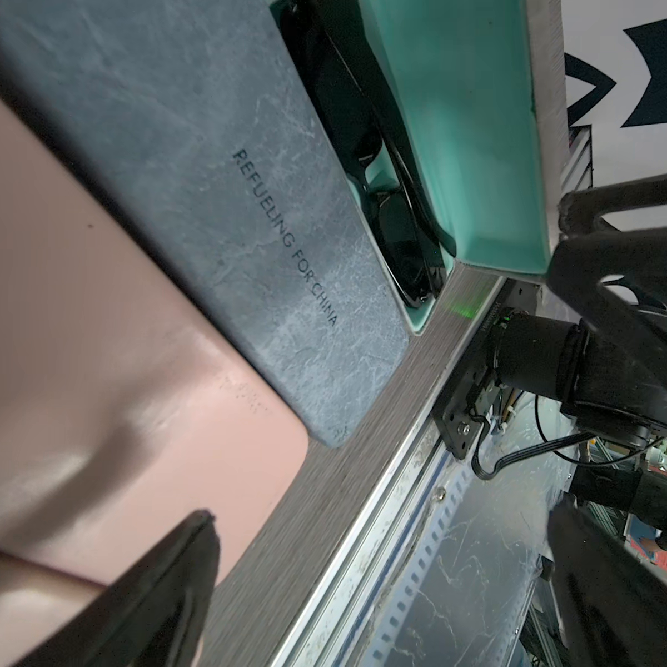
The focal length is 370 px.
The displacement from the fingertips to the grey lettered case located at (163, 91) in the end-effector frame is 52 millimetres to the left, 94 millimetres up and 43 millimetres forward.
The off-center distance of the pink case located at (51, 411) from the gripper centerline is 76 millimetres to the left.
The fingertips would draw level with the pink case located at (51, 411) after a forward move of 6 millimetres.
